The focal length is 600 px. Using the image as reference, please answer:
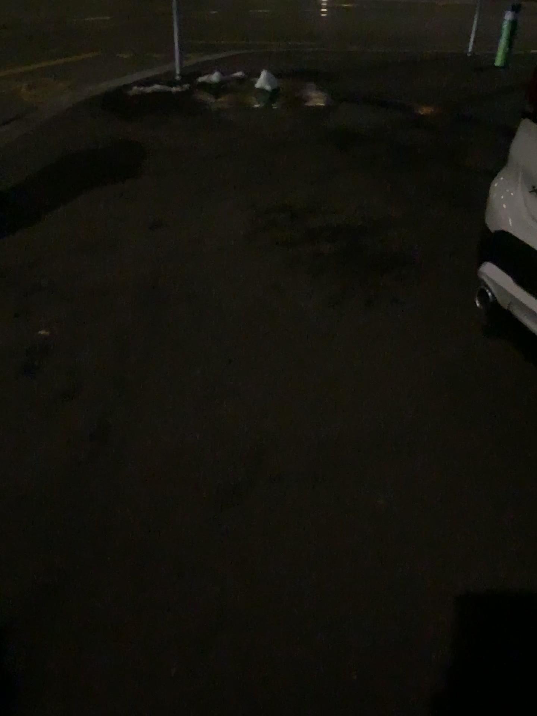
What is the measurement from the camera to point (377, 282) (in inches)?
112

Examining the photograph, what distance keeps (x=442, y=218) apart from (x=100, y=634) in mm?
3009

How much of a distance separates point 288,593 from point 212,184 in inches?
116

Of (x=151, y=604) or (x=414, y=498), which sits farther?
(x=414, y=498)

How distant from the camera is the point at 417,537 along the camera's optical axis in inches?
63.2

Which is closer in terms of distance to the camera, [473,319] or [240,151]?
[473,319]

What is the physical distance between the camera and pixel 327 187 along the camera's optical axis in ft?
12.9

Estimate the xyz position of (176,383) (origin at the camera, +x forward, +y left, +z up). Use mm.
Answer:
(2105, 321, -116)

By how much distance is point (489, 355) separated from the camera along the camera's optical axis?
2367 millimetres

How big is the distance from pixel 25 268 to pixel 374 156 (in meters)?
2.85

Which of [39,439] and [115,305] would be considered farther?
[115,305]

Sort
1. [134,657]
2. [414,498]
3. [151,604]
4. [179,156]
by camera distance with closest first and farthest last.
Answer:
[134,657] < [151,604] < [414,498] < [179,156]

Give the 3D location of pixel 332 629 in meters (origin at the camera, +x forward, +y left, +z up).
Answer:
(1.37, -0.15, -0.64)

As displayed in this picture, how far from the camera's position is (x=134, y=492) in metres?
1.69

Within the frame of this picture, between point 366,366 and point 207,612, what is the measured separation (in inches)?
45.3

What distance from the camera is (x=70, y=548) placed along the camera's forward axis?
153 cm

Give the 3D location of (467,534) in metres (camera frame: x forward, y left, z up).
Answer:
(1.62, -0.54, -0.50)

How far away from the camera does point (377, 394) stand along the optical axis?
2125mm

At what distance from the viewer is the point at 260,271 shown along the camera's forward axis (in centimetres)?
287

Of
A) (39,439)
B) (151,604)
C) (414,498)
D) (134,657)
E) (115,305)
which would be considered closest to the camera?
(134,657)

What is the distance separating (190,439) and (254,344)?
0.58 m

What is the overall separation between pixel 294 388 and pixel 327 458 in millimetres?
351

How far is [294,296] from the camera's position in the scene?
2678mm
